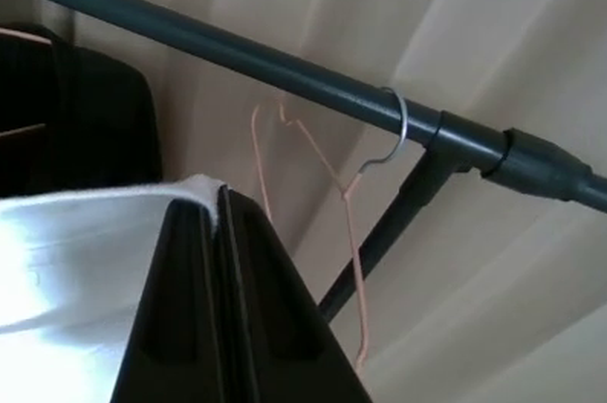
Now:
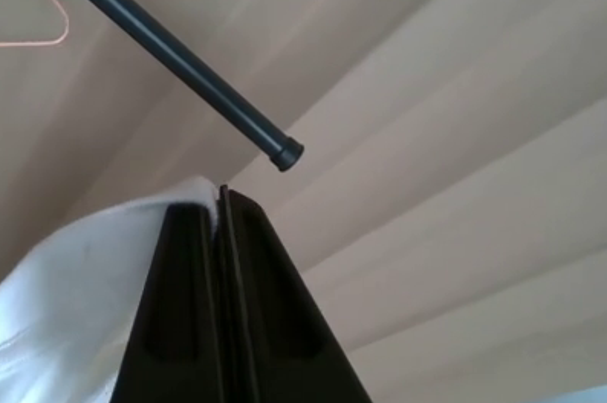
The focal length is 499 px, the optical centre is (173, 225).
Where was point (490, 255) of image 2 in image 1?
out of view
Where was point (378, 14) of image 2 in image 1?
out of view
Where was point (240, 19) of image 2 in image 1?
out of view
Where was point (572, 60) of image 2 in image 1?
out of view
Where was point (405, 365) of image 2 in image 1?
out of view
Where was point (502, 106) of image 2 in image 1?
out of view
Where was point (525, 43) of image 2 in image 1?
out of view
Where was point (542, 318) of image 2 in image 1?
out of view
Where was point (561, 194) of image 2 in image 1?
out of view
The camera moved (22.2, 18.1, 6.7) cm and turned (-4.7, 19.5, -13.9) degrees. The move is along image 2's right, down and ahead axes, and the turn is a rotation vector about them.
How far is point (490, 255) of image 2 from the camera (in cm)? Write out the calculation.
Same point in image 1: out of view, so can't triangulate
Depth by eye ≈ 68.5 cm
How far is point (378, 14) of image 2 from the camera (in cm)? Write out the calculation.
Same point in image 1: out of view, so can't triangulate
Depth by eye ≈ 52.5 cm
